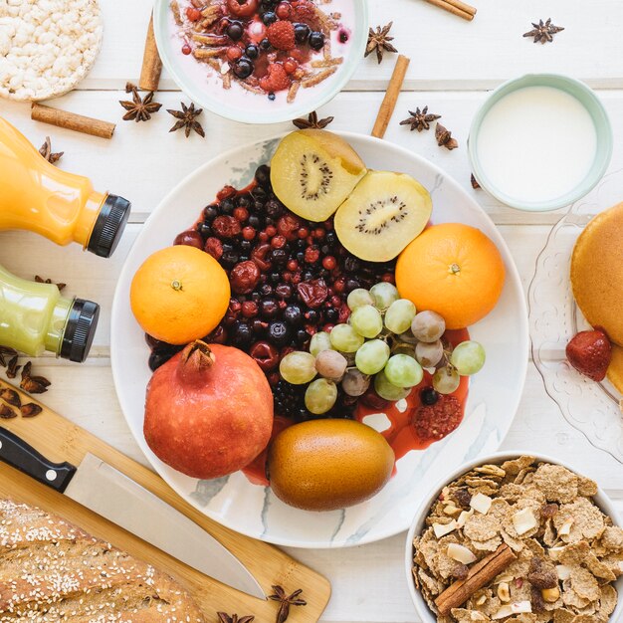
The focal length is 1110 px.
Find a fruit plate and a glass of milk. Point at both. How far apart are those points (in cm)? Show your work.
Fruit plate: at (413, 465), depth ≈ 73.0 cm
Glass of milk: at (540, 142), depth ≈ 69.2 cm
Difference across the image ≈ 22.0 cm
Depth difference = 73.0 - 69.2 = 3.8 cm
Straight-line distance = √(difference across the image² + depth difference²) = √(22.0² + 3.8²) = 22.3 cm
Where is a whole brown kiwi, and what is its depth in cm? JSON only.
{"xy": [328, 464], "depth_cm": 66.8}
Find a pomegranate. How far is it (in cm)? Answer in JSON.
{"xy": [208, 411], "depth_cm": 65.5}
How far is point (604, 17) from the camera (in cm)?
73.9
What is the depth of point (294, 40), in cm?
67.4
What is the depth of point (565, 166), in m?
0.69
